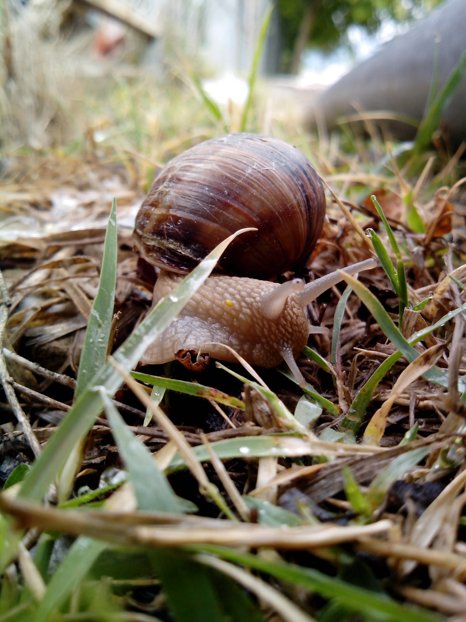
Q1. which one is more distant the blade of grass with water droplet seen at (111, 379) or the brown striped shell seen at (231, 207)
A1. brown striped shell

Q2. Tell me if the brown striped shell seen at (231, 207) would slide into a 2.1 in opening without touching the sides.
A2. yes

